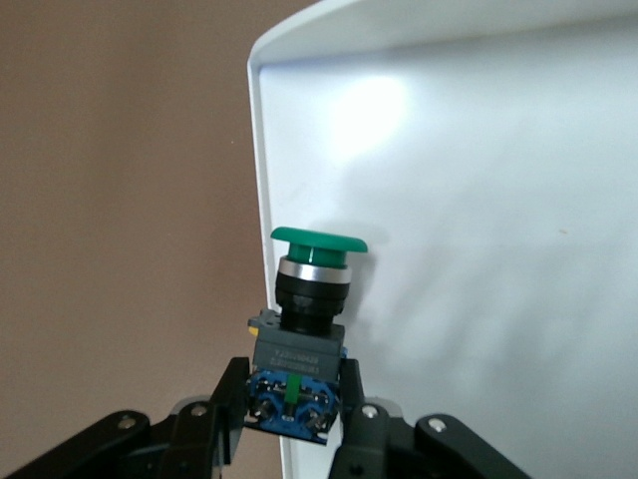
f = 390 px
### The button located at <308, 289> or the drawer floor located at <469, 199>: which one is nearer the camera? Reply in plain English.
Looking at the button located at <308, 289> and the drawer floor located at <469, 199>, what sits nearer the lens is the button.

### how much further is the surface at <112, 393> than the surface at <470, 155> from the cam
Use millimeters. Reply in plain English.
Relative to the surface at <470, 155>, the surface at <112, 393> is further back by 160 mm.

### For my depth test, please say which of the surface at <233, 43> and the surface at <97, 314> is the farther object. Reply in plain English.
Looking at the surface at <233, 43> and the surface at <97, 314>, the one further back is the surface at <97, 314>.

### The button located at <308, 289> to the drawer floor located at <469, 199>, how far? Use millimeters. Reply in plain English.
Measured point to point, the button located at <308, 289> and the drawer floor located at <469, 199> are 89 mm apart.

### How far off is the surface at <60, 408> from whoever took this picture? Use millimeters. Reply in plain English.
The depth of the surface at <60, 408> is 355 mm.

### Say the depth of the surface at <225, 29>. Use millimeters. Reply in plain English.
The estimated depth of the surface at <225, 29> from the camera is 251 mm.

